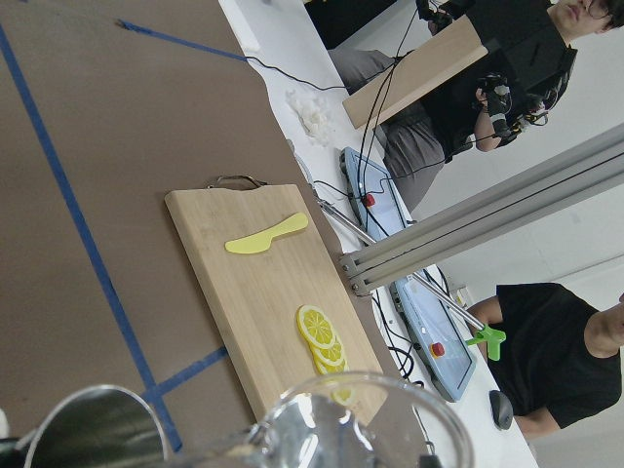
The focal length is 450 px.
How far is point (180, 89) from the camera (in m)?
0.58
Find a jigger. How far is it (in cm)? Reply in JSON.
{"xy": [93, 429], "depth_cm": 15.8}
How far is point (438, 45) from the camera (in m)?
1.18
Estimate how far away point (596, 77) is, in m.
2.10
